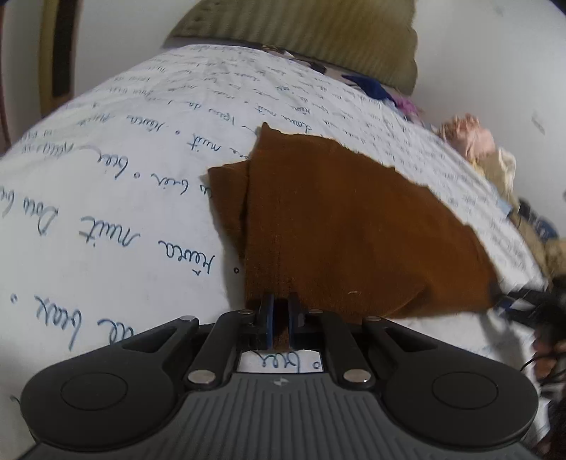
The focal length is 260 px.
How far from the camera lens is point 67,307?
0.118 m

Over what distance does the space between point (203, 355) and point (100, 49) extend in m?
1.137

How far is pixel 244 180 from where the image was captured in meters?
0.236

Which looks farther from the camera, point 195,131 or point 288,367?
point 195,131

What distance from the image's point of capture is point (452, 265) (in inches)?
11.03

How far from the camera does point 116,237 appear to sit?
0.527 ft

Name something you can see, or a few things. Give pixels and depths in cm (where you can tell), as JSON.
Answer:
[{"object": "brown cloth", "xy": [353, 226]}, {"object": "olive striped headboard", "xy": [318, 32], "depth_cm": 108.0}, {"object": "white bed sheet", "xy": [123, 198], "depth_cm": 18.1}]

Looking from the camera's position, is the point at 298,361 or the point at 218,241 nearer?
the point at 298,361

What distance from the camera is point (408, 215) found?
306mm

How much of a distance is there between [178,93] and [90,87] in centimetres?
85.7

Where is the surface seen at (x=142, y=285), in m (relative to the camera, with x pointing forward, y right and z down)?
(0.153, -0.090, 0.033)

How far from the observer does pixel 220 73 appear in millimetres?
422

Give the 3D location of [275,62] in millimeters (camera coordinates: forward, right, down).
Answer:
(579, -12, -443)

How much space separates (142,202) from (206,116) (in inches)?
6.07

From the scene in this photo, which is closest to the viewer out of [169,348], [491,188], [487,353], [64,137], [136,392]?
[136,392]

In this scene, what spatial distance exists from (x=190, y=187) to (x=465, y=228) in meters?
0.438

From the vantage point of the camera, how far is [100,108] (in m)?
0.239

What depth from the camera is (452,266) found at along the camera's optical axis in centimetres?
28.0
